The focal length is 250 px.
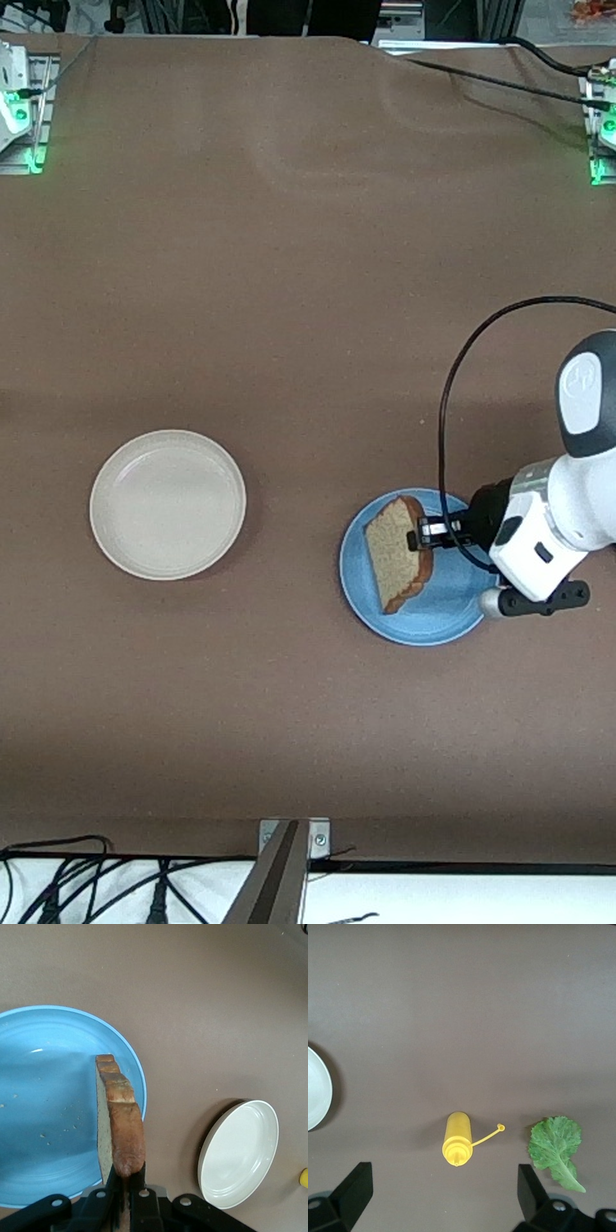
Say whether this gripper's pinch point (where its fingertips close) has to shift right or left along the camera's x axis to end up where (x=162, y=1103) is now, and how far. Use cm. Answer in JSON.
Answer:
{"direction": "right", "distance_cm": 2.9}

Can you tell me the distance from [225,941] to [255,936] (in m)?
0.064

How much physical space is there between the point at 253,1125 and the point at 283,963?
11.25 inches

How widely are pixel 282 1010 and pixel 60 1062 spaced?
1.304 ft

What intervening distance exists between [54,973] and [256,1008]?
316 millimetres

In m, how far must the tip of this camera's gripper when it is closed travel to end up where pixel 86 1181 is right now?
0.142

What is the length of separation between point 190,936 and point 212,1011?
0.101m

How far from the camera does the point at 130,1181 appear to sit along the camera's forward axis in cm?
13.3

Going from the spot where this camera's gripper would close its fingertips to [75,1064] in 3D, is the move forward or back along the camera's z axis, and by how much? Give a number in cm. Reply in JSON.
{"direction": "forward", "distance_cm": 9.4}

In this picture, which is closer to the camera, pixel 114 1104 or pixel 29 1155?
pixel 114 1104

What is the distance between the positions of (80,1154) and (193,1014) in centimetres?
23.0

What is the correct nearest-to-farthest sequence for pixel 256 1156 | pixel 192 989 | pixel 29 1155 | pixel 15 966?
pixel 15 966
pixel 29 1155
pixel 192 989
pixel 256 1156

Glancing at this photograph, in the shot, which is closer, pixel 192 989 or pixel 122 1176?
pixel 122 1176

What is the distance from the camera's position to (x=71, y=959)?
242mm

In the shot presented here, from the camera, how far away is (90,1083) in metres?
0.270

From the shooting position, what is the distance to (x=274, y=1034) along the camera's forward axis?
455mm

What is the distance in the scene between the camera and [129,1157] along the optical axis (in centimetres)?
13.1

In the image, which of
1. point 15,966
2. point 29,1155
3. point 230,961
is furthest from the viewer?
point 230,961

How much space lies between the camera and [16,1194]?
239 mm

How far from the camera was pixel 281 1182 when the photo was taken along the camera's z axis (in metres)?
0.602

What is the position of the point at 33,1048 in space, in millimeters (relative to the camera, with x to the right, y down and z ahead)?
(-115, -28, 231)

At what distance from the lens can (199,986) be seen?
33.7 centimetres

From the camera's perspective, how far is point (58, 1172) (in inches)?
10.49

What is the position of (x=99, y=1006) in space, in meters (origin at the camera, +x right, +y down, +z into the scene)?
(-0.059, -0.078, 0.266)

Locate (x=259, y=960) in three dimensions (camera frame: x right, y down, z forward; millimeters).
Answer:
(163, -182, 392)

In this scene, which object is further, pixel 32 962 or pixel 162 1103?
pixel 162 1103

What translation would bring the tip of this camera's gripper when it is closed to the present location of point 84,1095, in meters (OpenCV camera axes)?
(-0.059, -0.045, 0.106)
